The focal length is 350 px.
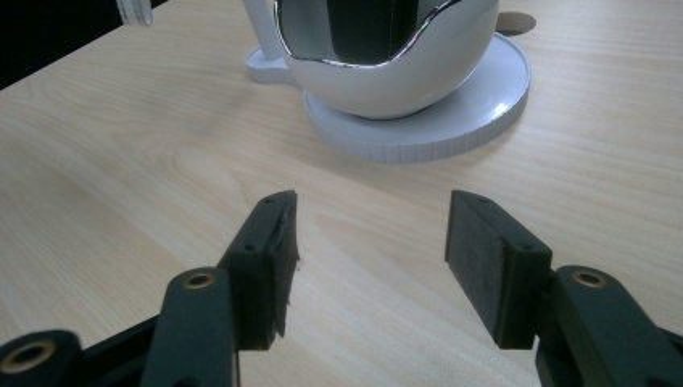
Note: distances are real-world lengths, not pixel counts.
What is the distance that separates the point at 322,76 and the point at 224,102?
16.7 centimetres

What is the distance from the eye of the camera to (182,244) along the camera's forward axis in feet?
0.735

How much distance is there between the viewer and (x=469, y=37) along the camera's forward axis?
17.8 cm

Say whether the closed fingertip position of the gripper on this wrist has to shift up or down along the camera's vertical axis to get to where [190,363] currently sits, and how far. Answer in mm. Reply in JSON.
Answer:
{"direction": "down", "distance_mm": 18}

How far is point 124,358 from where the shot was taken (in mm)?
62

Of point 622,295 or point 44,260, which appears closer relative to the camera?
point 622,295

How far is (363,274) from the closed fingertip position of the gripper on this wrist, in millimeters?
79

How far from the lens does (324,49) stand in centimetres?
24.2

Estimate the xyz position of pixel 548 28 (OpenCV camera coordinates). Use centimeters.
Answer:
(17.5, -13.9, 29.3)

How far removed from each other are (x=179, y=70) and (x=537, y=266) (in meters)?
0.427

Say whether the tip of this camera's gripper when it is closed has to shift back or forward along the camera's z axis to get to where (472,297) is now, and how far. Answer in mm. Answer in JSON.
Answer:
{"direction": "back", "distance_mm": 25}

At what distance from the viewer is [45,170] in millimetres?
321

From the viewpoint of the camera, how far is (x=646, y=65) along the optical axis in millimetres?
238

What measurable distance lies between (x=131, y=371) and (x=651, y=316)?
18.4 centimetres

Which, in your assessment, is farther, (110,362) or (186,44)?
(186,44)

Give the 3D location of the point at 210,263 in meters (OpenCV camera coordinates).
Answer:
(-0.078, 0.042, 0.209)

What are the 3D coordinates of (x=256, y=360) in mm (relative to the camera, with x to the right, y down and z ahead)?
(-40, 79, 165)

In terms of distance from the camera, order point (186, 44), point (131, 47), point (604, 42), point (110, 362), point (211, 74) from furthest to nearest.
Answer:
point (131, 47) → point (186, 44) → point (211, 74) → point (604, 42) → point (110, 362)

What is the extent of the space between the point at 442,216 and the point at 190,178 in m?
0.187

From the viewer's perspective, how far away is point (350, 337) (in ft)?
0.534

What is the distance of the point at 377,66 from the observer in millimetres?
179

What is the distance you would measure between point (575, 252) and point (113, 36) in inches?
25.67

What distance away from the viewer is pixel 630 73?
9.31 inches

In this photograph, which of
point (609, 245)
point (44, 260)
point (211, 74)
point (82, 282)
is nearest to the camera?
point (609, 245)

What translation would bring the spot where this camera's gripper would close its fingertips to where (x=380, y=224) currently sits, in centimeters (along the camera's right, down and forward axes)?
(1.4, 1.2, 8.8)

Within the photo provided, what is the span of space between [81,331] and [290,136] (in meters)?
0.180

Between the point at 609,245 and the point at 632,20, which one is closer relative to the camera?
the point at 609,245
